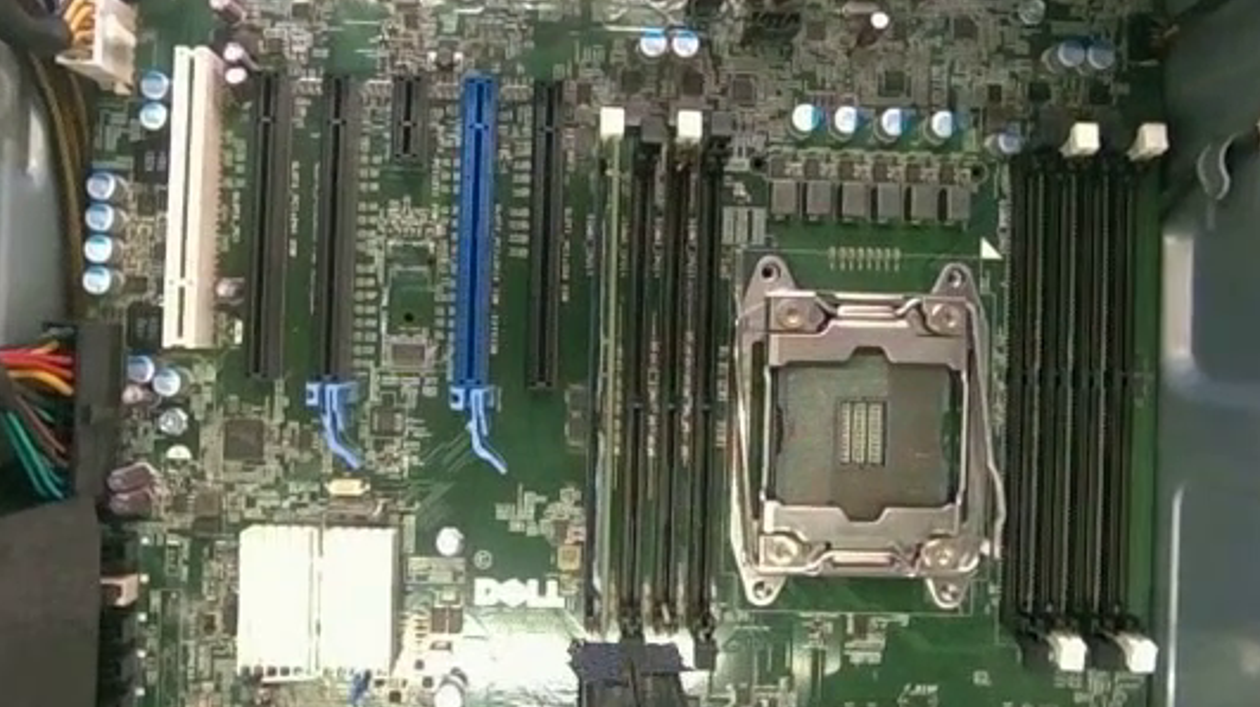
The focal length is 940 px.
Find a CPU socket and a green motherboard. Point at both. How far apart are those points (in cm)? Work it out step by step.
CPU socket: at (864, 475), depth ≈ 27.6 cm
Green motherboard: at (682, 148), depth ≈ 26.6 cm
Difference across the image ≈ 11.0 cm
Depth difference = 27.6 - 26.6 = 1.0 cm
Total distance = √(difference across the image² + depth difference²) = √(11.0² + 1.0²) = 11.0 cm
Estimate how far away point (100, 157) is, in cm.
27.7
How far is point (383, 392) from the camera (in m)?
0.277
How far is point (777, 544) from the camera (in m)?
0.274
